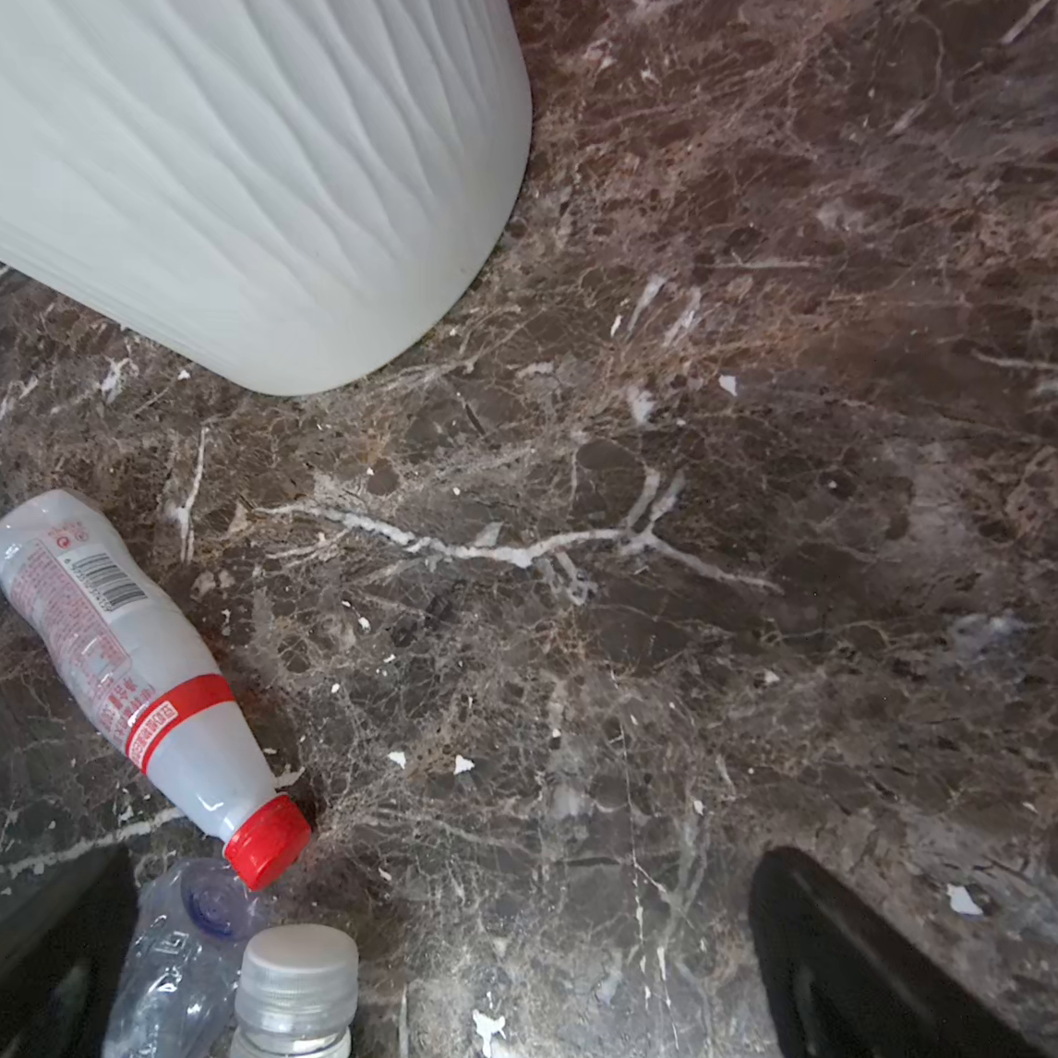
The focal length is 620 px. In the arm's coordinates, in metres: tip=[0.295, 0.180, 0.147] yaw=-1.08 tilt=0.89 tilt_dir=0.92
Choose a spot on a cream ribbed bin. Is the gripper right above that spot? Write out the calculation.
Cream ribbed bin: pixel (183, 163)
Going straight down, the gripper lands at: (624, 806)
Error right in the picture ~ -0.082 m
Error up in the picture ~ 0.165 m
Picture right, in the arm's axes = (cos(yaw), sin(yaw)) = (cos(-1.08), sin(-1.08)) = (0.471, -0.882)
Picture up, in the arm's axes = (-sin(yaw), cos(yaw)) = (0.882, 0.471)
Move = error right * picture right + error up * picture up = -0.082 * (0.471, -0.882) + 0.165 * (0.882, 0.471) = (0.107, 0.150) m
Goal = tip + move = (0.295, 0.180) + (0.107, 0.150) = (0.402, 0.330) m
Distance to move = sqrt(0.107**2 + 0.150**2) = 0.184 m
Lined up (within 0.02 m)? 0.184 >= 0.02, so no
